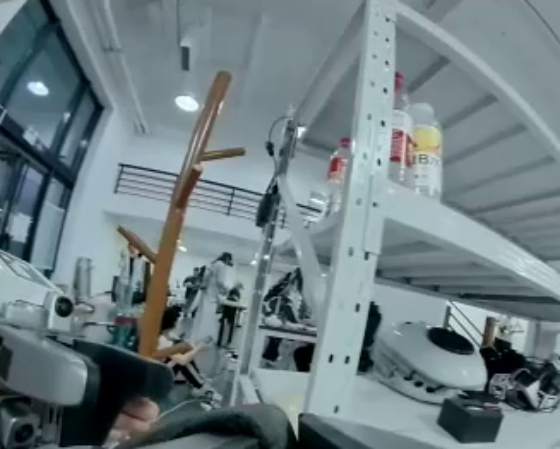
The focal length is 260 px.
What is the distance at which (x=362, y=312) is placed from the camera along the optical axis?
26.4 centimetres

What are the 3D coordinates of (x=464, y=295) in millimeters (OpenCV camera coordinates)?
(878, 300, 1031)

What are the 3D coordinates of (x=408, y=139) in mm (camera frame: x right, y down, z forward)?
(176, -124, 343)

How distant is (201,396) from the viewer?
6.108 feet

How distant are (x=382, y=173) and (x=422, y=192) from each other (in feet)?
0.266

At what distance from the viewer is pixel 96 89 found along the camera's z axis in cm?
438.3

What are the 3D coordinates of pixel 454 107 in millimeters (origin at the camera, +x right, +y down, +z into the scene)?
(457, -336, 614)

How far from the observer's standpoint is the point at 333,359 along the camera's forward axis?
0.810 ft

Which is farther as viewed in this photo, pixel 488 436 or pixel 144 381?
pixel 488 436

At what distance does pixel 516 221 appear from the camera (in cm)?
105.5

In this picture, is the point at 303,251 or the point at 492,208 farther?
the point at 492,208

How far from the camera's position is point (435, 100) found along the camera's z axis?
0.620 m

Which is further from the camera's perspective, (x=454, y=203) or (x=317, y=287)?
(x=454, y=203)

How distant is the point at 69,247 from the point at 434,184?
245.49 inches

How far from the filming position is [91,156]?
15.858 ft

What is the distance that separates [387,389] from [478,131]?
89.0 centimetres

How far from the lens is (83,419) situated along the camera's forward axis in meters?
0.132

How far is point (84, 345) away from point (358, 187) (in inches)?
12.29

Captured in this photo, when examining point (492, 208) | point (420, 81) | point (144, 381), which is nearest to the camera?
point (144, 381)

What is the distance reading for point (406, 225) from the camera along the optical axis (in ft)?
0.996

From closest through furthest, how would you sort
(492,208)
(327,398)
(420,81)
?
(327,398) < (420,81) < (492,208)

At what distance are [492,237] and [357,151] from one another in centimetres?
27.6

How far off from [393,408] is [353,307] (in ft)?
1.859
